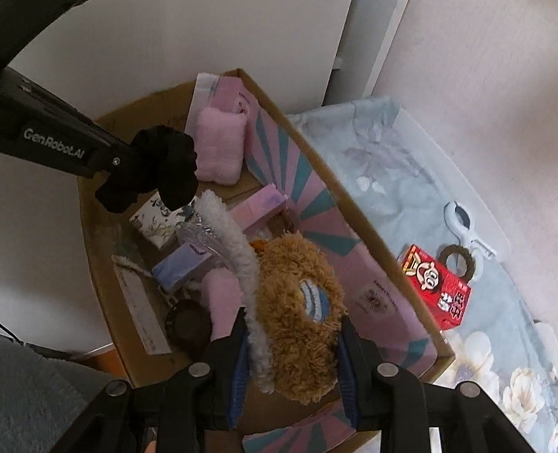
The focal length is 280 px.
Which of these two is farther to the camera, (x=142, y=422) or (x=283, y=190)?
(x=283, y=190)

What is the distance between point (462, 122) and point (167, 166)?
1.082 ft

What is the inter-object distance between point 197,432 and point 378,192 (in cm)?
34.4

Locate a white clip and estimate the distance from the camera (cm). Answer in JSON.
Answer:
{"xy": [461, 219], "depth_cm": 32.9}

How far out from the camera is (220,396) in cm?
6.7

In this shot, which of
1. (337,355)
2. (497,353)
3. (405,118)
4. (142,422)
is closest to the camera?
(142,422)

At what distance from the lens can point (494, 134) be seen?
9.60 inches

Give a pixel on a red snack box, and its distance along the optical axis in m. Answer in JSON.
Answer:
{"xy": [438, 288], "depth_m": 0.250}

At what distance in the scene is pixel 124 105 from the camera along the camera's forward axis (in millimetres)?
262

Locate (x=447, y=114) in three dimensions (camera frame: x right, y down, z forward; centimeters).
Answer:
(21.2, -14.8, 29.2)

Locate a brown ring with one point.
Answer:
(456,260)

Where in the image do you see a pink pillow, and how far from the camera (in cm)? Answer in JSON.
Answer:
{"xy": [218, 149], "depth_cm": 28.3}

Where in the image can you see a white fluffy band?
(242, 256)

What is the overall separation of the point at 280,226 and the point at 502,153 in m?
0.276

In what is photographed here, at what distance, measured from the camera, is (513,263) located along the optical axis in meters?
0.273

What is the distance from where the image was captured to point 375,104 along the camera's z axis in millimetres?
378

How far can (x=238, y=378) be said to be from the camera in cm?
7.6

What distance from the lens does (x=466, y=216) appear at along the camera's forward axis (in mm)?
323

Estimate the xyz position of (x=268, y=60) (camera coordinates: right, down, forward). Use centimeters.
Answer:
(-1.5, -22.6, 33.4)

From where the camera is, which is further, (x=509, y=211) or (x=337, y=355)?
(x=509, y=211)

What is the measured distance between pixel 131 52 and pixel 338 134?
0.302 m

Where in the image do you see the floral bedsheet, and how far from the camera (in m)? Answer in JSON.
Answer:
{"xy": [405, 190], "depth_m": 0.353}

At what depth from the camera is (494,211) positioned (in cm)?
28.2
